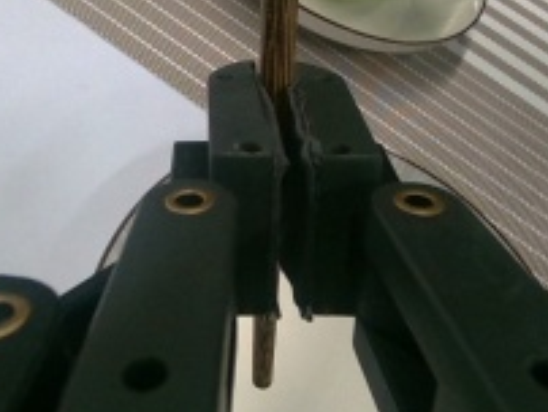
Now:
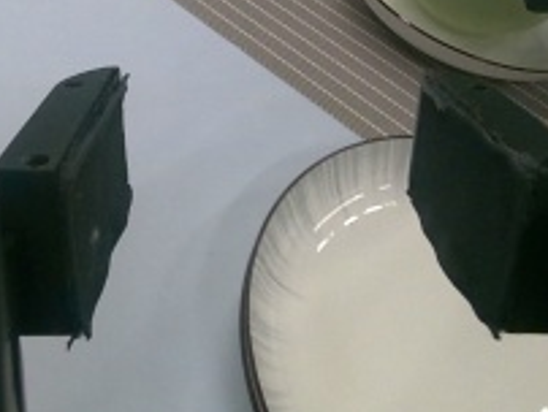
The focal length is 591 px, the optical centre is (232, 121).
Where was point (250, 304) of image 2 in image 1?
hidden
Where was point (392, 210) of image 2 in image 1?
hidden
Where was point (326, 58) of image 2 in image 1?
[186, 30]
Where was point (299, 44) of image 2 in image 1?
[154, 15]
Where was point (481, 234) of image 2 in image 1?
on the gripper
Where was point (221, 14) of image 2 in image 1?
out of view
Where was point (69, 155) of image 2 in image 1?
on the gripper
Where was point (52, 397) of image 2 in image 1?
out of view
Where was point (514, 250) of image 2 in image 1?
on the gripper
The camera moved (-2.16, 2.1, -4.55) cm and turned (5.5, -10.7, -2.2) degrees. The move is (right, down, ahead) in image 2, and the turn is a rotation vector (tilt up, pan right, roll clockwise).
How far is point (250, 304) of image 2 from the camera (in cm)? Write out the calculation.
Same point in image 1: hidden, so can't triangulate
Estimated depth ≈ 21.0 cm
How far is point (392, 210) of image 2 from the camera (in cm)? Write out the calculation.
Same point in image 1: hidden, so can't triangulate
Estimated depth ≈ 27.4 cm
